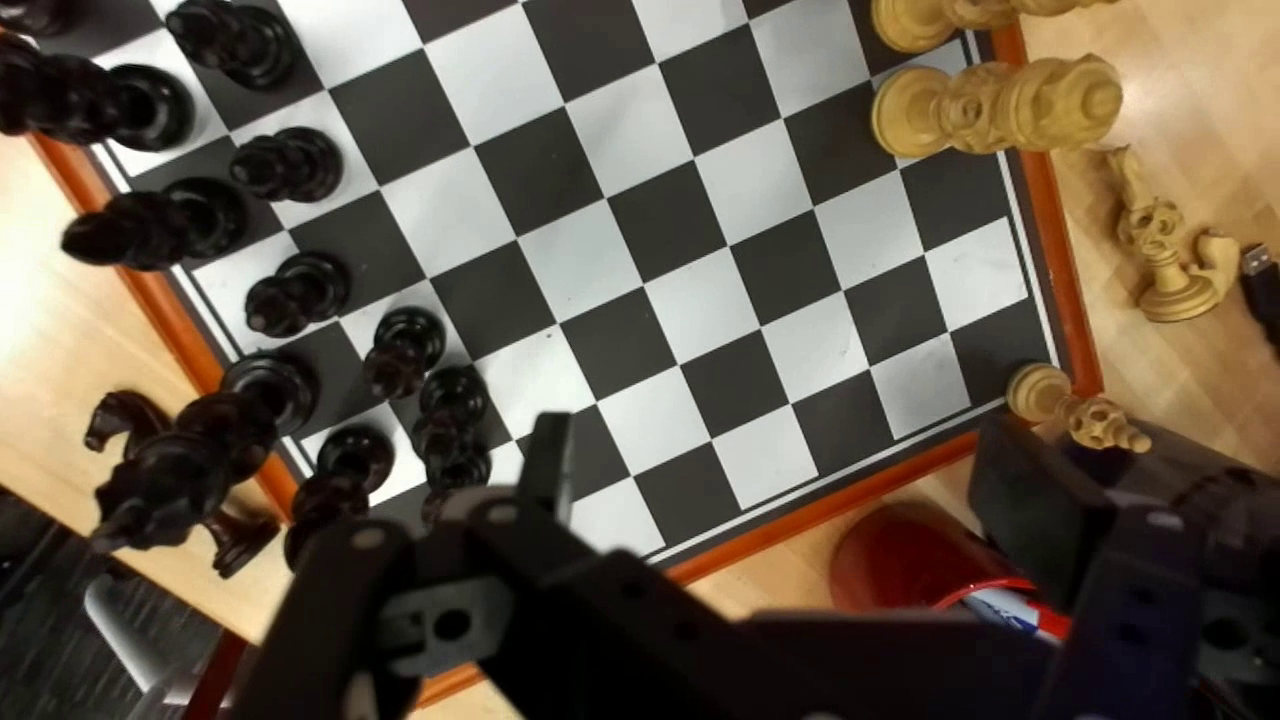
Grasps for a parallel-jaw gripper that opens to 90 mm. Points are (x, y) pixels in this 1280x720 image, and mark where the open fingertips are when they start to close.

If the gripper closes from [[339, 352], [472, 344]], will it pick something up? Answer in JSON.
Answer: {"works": true}

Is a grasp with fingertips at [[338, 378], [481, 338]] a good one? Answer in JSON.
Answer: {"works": true}

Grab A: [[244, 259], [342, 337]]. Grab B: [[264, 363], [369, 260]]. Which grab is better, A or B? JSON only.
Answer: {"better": "A", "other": "blocked"}

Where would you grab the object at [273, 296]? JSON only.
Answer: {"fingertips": [[244, 254], [348, 335]]}

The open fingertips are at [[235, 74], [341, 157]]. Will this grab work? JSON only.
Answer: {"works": false, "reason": "blocked"}

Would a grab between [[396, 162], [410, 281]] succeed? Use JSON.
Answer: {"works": false, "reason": "misses"}

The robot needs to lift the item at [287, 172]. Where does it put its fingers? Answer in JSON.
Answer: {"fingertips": [[280, 101], [305, 227]]}

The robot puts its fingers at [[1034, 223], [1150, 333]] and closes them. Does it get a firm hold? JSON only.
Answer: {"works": false, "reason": "slips"}

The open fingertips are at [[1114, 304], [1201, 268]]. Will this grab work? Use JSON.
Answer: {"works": true}

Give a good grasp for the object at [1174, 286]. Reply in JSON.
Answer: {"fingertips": [[1147, 329], [1152, 174]]}

